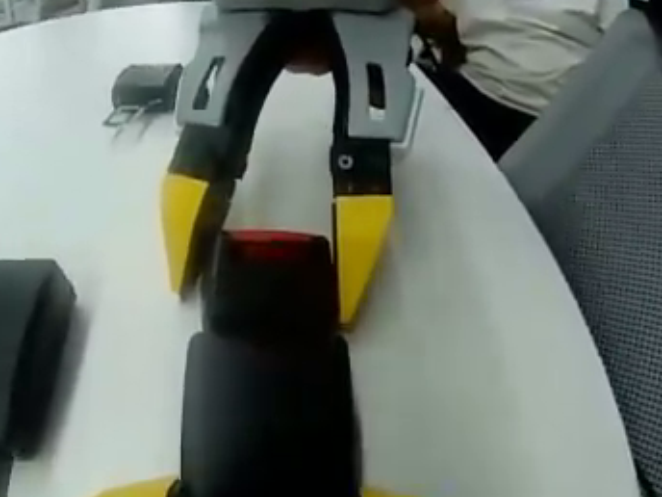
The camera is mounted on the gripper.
<question>Is the spot at x=258, y=222 or is the spot at x=16, y=361 the farther one from the camera?
A) the spot at x=16, y=361
B) the spot at x=258, y=222</question>
<answer>B)</answer>
<question>Which one is closer up, the spot at x=101, y=245 or the spot at x=124, y=392?
A) the spot at x=124, y=392
B) the spot at x=101, y=245</question>
<answer>A)</answer>
<question>Judging from the image, how far is the spot at x=258, y=222 from the spot at x=410, y=76?
A) 182 millimetres
B) 103 millimetres
C) 564 millimetres
D) 320 millimetres</question>
<answer>B)</answer>
<question>Please report the distance between the lens and the spot at x=314, y=153.
A) 258 millimetres
B) 545 millimetres</question>
<answer>A)</answer>
<question>Please report the distance between the lens and the spot at x=410, y=76.
A) 97 millimetres
B) 413 millimetres
C) 255 millimetres
D) 157 millimetres</question>
<answer>D)</answer>
<question>distance camera the spot at x=351, y=118
A) 72 millimetres
B) 156 millimetres</question>
<answer>B)</answer>
